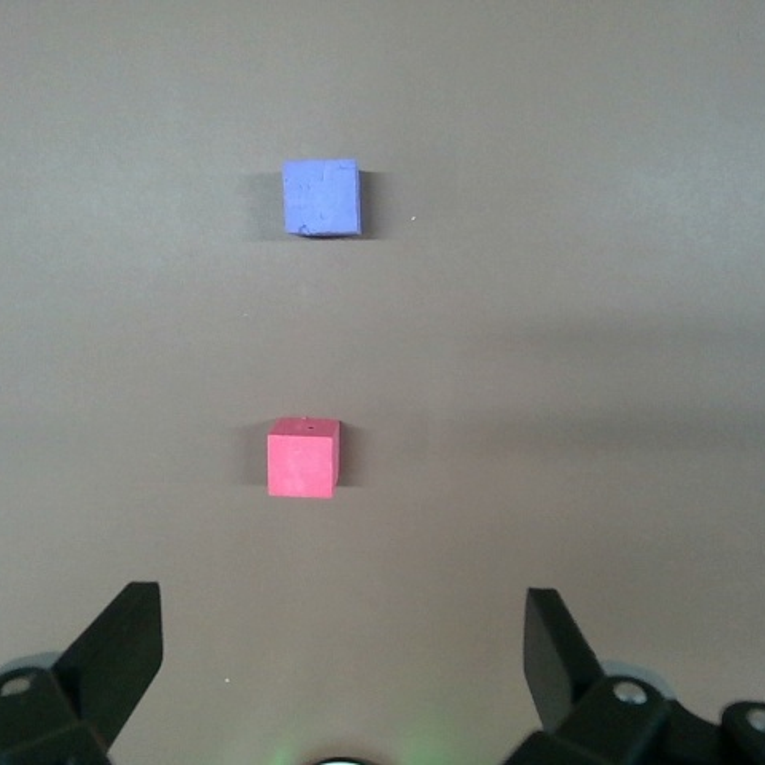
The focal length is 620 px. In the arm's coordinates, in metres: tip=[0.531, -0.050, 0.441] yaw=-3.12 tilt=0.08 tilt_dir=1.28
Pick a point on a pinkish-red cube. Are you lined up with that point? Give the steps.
Pinkish-red cube: pixel (302, 442)
Where the gripper would land: (384, 377)
Gap right in the picture ~ -0.073 m
Gap up in the picture ~ -0.050 m
Picture right, in the arm's axes = (cos(yaw), sin(yaw)) = (cos(-3.12), sin(-3.12)) = (-1.000, -0.022)
Picture up, in the arm's axes = (-sin(yaw), cos(yaw)) = (0.022, -1.000)
Move = gap right * picture right + gap up * picture up = -0.073 * (-1.000, -0.022) + (-0.050) * (0.022, -1.000) = (0.072, 0.052) m
New position = tip + move = (0.531, -0.050) + (0.072, 0.052) = (0.603, 0.002) m
Length of the move = sqrt(0.072**2 + 0.052**2) = 0.089 m
Lined up (within 0.02 m)? 0.089 >= 0.02, so no
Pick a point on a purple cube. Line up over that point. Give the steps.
Purple cube: pixel (319, 187)
Where the gripper would land: (384, 377)
Gap right in the picture ~ -0.049 m
Gap up in the picture ~ 0.169 m
Picture right, in the arm's axes = (cos(yaw), sin(yaw)) = (cos(-3.12), sin(-3.12)) = (-1.000, -0.022)
Picture up, in the arm's axes = (-sin(yaw), cos(yaw)) = (0.022, -1.000)
Move = gap right * picture right + gap up * picture up = -0.049 * (-1.000, -0.022) + 0.169 * (0.022, -1.000) = (0.053, -0.168) m
New position = tip + move = (0.531, -0.050) + (0.053, -0.168) = (0.584, -0.218) m
Length of the move = sqrt(0.053**2 + (-0.168)**2) = 0.176 m
Lined up to begin with (within 0.02 m)? 0.176 >= 0.02, so no
